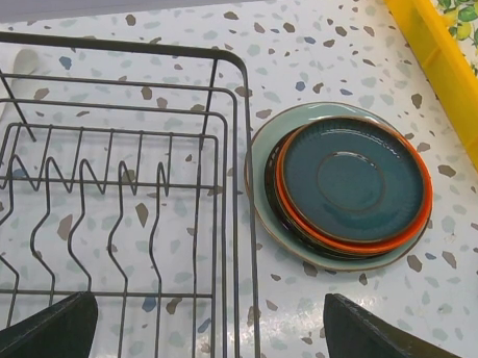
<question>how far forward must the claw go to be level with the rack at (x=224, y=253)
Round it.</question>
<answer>Looks like 17 cm.</answer>
